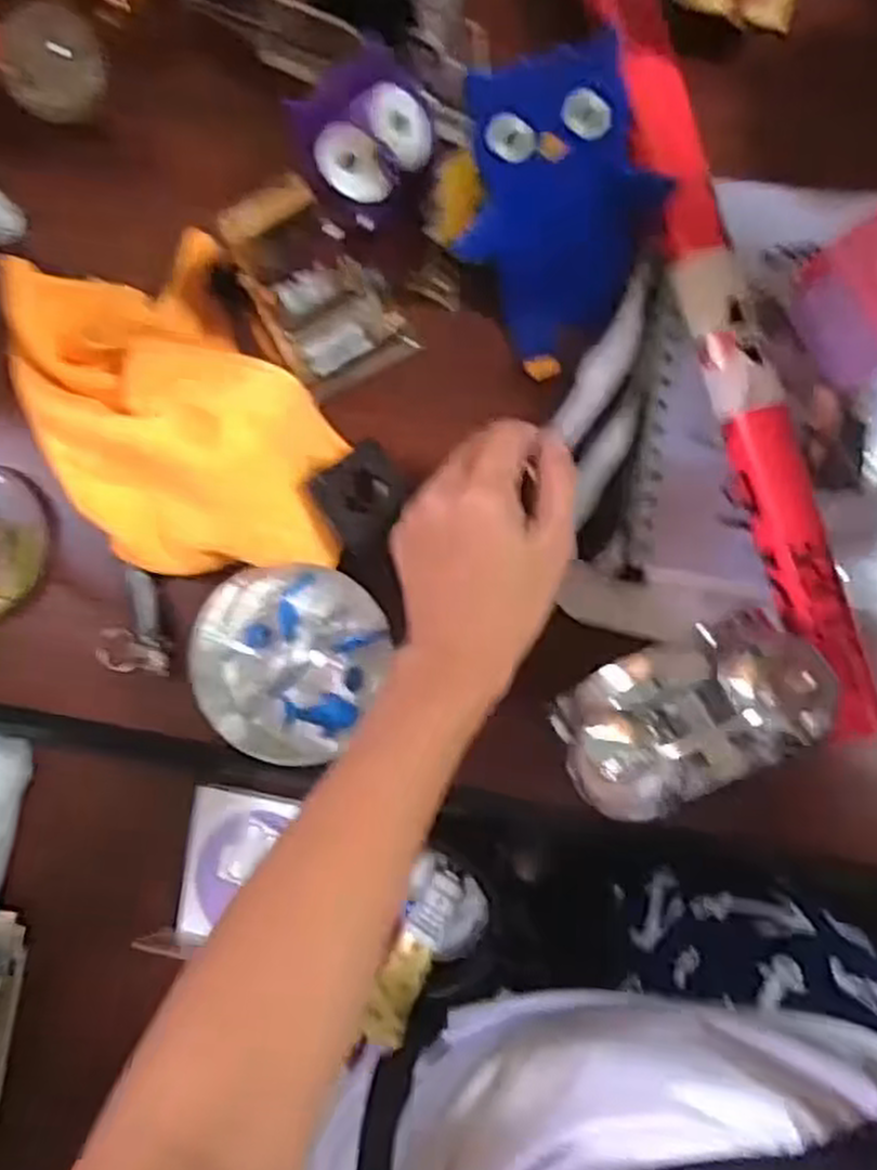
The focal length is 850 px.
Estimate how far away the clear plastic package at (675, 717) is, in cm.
36.1
